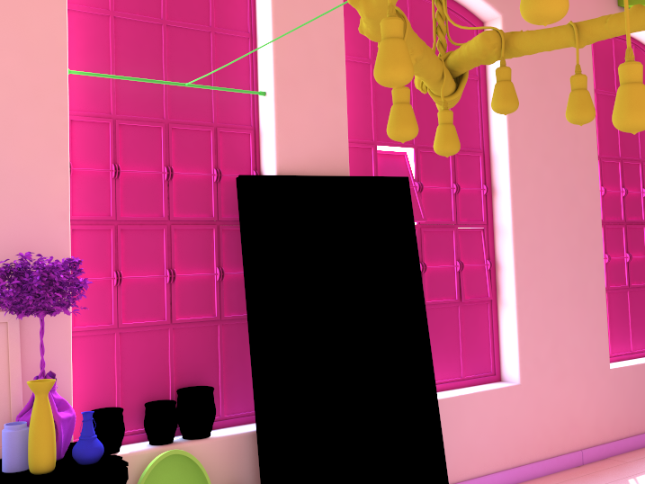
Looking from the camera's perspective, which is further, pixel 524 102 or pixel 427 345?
pixel 524 102

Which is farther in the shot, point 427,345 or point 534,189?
point 534,189

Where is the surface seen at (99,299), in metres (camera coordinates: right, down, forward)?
(-1.22, 0.31, 4.46)

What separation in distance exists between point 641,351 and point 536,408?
5.63ft

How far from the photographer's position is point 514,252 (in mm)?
5985

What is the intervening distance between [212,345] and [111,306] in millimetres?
659

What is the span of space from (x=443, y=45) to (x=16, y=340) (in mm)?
2436

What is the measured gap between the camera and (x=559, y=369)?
6.20 m

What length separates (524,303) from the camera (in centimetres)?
601

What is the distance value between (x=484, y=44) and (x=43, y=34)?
239 centimetres

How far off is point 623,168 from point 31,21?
522 centimetres

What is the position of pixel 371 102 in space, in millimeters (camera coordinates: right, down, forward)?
(348, -984, 5567)

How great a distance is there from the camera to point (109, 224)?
4499 millimetres

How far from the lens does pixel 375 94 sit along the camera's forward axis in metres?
5.59

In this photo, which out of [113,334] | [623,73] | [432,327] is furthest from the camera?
[432,327]

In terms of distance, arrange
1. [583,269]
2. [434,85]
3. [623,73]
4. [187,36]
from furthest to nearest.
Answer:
[583,269] > [187,36] > [434,85] > [623,73]

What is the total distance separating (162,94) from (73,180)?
2.42 ft

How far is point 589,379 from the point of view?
21.0ft

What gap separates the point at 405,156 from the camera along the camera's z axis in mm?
5813

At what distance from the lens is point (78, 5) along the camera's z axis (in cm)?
446

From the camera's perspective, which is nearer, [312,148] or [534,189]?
[312,148]

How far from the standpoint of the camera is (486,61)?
2988 millimetres

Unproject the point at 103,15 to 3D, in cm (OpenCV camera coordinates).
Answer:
(-124, -128, 454)
